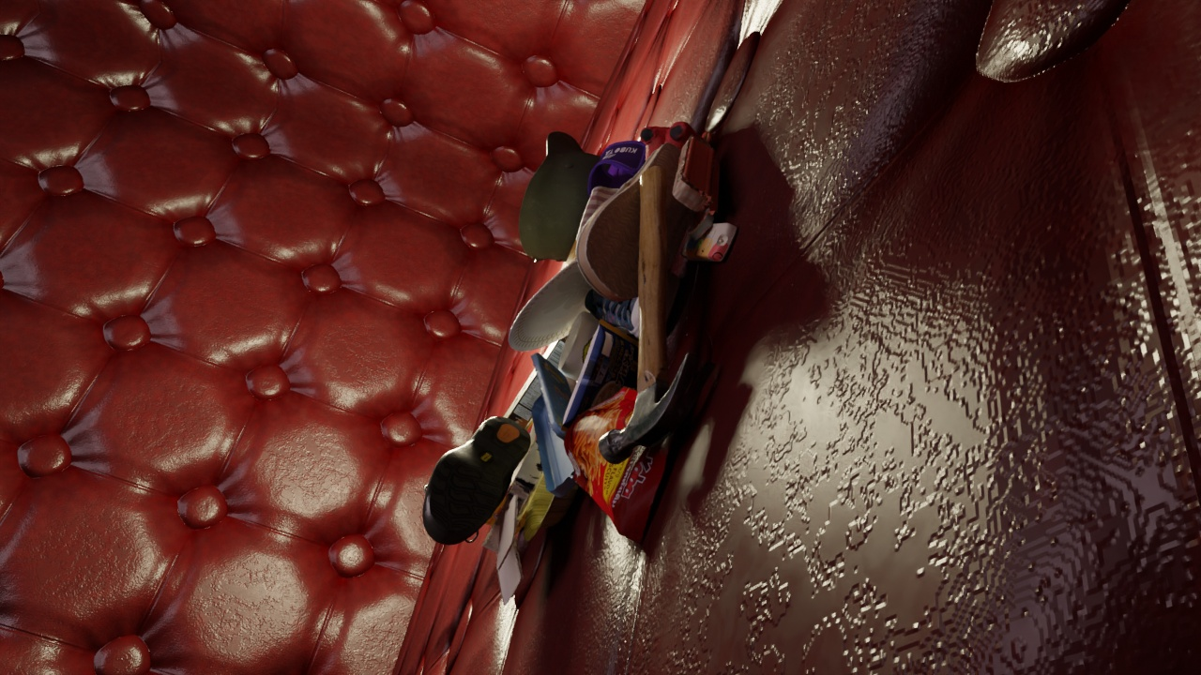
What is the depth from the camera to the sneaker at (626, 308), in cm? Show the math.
Edge pixels: (585, 305), (684, 296)
Real size across the line of sight ≈ 12.1 cm
Size in the image = √((684 − 585)² + (305 − 296)²) = 99 px
Focal length ≈ 860 px
Distance = focal length × real size / size in the image = 860 × 12.1 / 99 = 105.1 cm
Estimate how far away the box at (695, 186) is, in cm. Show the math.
Edge pixels: (707, 140), (689, 233)
Real size across the line of sight ≈ 10.5 cm
Size in the image = √((707 − 689)² + (233 − 140)²) = 95 px
Distance = focal length × real size / size in the image = 860 × 10.5 / 95 = 95.1 cm
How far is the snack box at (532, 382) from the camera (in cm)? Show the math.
Edge pixels: (560, 340), (517, 420)
Real size across the line of sight ≈ 14.3 cm
Size in the image = √((560 − 517)² + (420 − 340)²) = 91 px
Distance = focal length × real size / size in the image = 860 × 14.3 / 91 = 135.1 cm
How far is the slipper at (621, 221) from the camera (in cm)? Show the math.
Edge pixels: (577, 261), (678, 161)
Real size across the line of sight ≈ 16.1 cm
Size in the image = √((678 − 577)² + (261 − 161)²) = 142 px
Distance = focal length × real size / size in the image = 860 × 16.1 / 142 = 97.5 cm
